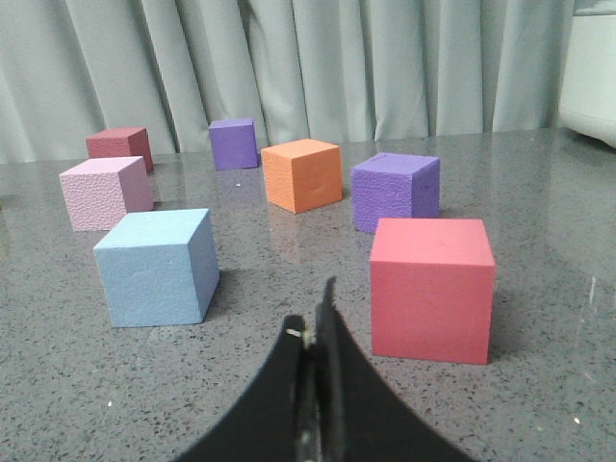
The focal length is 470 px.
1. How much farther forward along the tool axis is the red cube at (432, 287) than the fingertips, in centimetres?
Roughly 11.8 centimetres.
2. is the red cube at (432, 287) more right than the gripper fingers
yes
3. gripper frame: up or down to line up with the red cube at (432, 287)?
Down.
